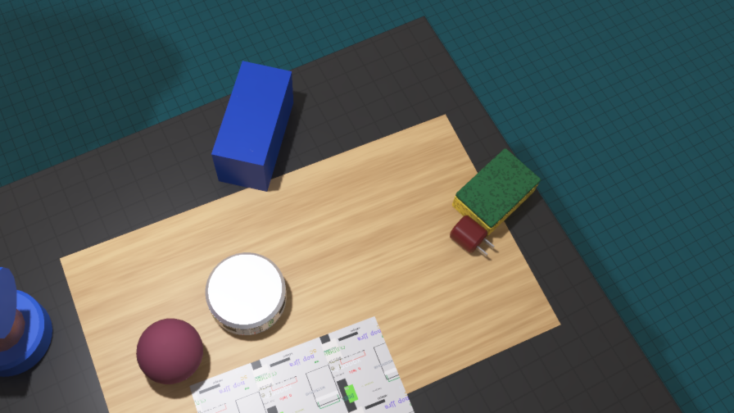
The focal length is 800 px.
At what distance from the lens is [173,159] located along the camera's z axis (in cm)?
94.4

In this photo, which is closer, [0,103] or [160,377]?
[160,377]

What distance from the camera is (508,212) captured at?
911 mm

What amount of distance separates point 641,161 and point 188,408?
1.480 meters

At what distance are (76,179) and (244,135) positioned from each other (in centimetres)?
21.1

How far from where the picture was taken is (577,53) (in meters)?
2.107

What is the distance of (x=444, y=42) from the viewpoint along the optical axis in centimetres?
209.8

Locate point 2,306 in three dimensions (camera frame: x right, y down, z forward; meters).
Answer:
(-0.335, 0.092, 0.736)

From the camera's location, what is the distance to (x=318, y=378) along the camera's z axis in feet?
2.792

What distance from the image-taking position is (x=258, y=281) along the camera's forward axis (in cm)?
85.4

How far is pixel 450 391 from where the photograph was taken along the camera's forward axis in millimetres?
854

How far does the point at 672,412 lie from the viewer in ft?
2.815

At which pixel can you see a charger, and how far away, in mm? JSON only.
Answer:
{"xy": [469, 235], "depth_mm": 896}

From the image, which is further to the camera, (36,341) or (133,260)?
(133,260)

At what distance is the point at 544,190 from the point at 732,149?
1.664ft

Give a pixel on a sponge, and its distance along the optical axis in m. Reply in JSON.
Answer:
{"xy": [496, 191], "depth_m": 0.912}

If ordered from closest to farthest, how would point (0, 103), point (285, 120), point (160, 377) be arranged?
1. point (160, 377)
2. point (285, 120)
3. point (0, 103)

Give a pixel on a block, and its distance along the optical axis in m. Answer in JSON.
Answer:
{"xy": [253, 126], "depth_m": 0.889}

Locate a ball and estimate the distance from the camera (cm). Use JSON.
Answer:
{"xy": [169, 351], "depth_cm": 78.9}

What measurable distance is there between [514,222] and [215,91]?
1.238 m

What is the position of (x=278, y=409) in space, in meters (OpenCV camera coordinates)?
(-0.093, 0.212, 0.836)
